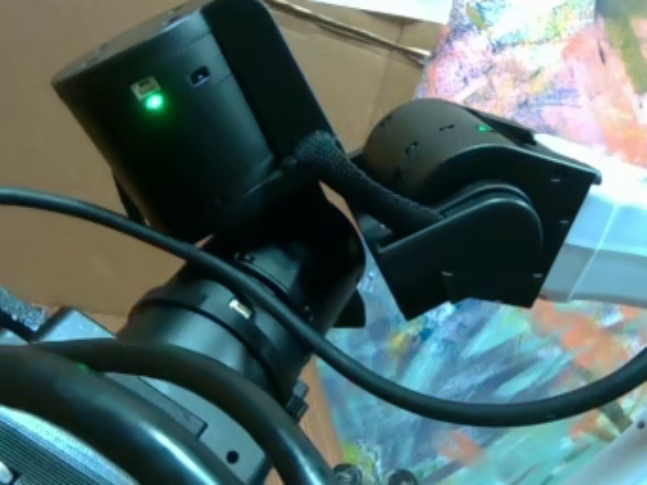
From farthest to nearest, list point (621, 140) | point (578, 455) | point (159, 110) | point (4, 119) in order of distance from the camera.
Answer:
point (578, 455) > point (621, 140) > point (4, 119) > point (159, 110)

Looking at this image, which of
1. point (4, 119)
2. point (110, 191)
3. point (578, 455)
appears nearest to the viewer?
point (4, 119)

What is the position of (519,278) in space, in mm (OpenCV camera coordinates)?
(71, 13, 215)

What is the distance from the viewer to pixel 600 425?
109.3 cm

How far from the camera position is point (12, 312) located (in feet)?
0.574

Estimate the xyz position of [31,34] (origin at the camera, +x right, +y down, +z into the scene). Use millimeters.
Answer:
(-304, -216, 684)

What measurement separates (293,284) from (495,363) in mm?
863

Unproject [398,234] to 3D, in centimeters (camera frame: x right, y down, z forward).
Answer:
(2.5, -0.2, 20.1)

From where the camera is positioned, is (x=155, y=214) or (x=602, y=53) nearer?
(x=155, y=214)

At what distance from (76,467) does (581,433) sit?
115.3 cm

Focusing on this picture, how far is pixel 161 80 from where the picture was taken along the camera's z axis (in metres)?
0.182

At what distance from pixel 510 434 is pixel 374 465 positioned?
0.253 m

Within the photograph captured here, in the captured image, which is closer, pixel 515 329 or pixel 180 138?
pixel 180 138

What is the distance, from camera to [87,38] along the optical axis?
69.3 centimetres

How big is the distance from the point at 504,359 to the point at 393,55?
0.535 metres

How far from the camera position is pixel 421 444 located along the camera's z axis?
104.8 centimetres

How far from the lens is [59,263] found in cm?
79.5

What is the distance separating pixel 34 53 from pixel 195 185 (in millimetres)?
592

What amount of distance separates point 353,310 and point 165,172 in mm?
95

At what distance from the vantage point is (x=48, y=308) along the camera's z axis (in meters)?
0.814

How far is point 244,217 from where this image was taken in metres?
0.202

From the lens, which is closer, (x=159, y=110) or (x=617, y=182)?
(x=159, y=110)

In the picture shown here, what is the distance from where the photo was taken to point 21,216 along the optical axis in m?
0.763
